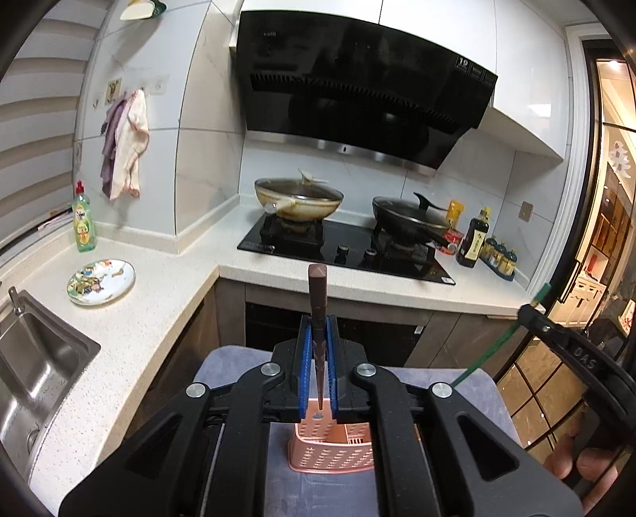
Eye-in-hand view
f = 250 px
Give a pixel on a stove, and its distance along the optical axis in m.
=> <346, 251>, 0.777 m
The surface at <257, 212> nearer to the lens than the black pan?
=> no
How far does the pink perforated utensil basket lie from the point of view of this shot in m? Use a full sentence.
=> The pink perforated utensil basket appears at a camera distance of 0.210 m.
